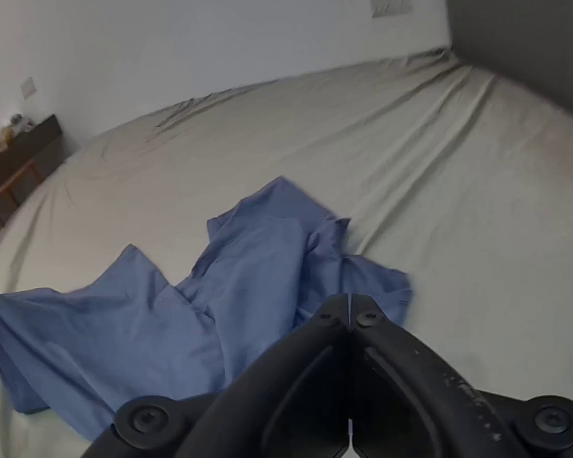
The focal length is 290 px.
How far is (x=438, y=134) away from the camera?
1.606 ft

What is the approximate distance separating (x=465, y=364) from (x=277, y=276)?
22.1 cm

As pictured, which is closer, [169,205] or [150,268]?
[150,268]

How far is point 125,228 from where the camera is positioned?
58.4 cm

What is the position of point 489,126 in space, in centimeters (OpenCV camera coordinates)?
(40.5, -19.8, 45.9)

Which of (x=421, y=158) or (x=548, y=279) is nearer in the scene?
(x=548, y=279)

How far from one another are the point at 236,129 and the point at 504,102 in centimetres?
73.2

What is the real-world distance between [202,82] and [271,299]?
122.6 cm

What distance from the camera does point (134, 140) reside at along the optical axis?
1087 millimetres

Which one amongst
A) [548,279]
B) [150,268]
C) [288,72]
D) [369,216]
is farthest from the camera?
[288,72]

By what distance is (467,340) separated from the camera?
22.9 cm

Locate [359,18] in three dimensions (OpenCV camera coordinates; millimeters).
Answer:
(266, -856, 946)

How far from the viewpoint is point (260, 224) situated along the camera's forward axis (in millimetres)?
440

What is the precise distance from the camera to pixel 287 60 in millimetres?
1115

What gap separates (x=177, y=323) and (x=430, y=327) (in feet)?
0.967

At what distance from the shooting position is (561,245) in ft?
0.785

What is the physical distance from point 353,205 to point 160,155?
2.205ft

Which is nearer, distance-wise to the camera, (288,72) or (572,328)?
(572,328)

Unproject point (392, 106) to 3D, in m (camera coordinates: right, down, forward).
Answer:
(0.259, -0.305, 0.645)

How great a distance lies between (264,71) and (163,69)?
50.7cm

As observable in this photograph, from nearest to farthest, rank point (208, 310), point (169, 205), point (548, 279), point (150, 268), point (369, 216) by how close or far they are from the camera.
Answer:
1. point (548, 279)
2. point (208, 310)
3. point (369, 216)
4. point (150, 268)
5. point (169, 205)

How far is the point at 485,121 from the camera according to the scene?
1.562 ft

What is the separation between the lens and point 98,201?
73.8cm
